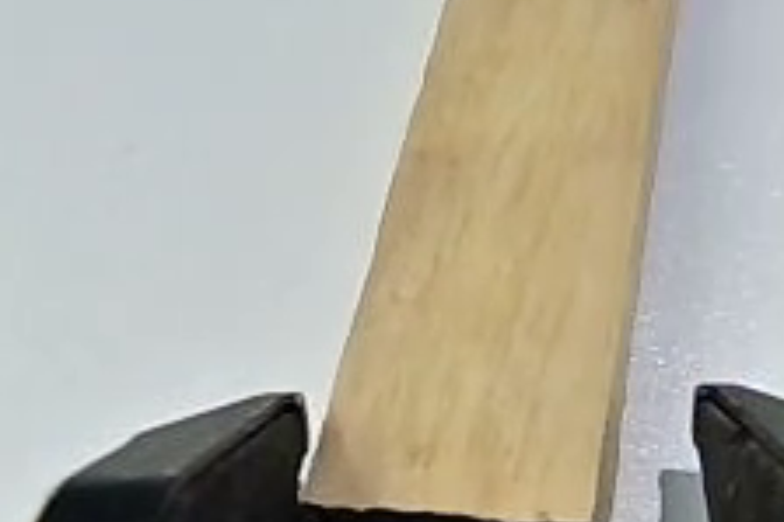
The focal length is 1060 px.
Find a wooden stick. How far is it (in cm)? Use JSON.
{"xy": [477, 394], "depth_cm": 10.0}
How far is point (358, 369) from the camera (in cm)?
10.2
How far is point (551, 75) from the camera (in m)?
0.118
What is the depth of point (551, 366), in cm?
10.1
